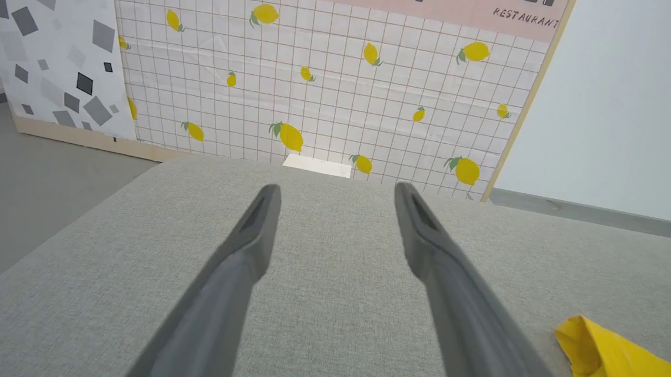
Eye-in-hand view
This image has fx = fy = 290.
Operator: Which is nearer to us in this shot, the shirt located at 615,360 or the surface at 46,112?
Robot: the shirt located at 615,360
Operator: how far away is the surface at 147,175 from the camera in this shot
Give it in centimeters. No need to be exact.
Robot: 41 centimeters
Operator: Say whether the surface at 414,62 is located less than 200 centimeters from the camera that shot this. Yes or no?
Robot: yes
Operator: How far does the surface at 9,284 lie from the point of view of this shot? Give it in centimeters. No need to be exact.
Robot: 23 centimeters
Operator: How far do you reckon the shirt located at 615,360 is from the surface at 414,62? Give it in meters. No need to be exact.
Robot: 0.76 meters
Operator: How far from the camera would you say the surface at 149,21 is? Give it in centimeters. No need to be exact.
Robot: 79 centimeters
